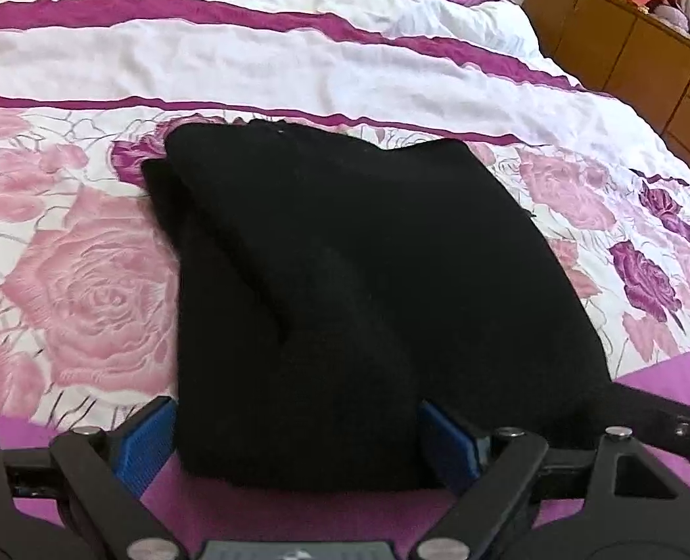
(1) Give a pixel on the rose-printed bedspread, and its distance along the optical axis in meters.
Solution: <50, 285>, 0.205 m
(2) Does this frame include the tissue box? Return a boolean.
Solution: false
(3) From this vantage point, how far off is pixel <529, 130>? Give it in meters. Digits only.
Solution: 0.502
